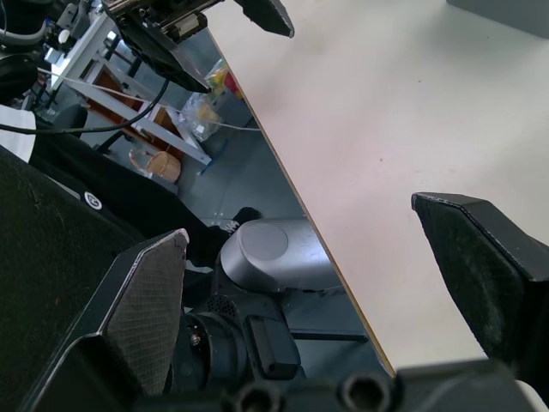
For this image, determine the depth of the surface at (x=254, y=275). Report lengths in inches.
Around 14.4 inches.
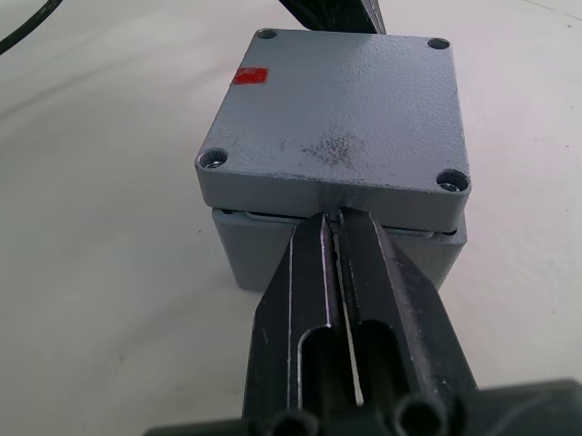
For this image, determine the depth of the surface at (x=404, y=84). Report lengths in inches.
Around 4.6 inches.
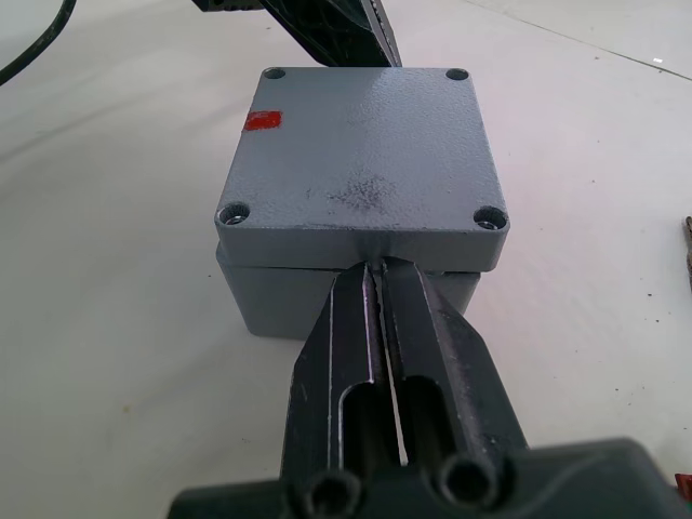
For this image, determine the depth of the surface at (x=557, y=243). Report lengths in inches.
Around 6.5 inches.
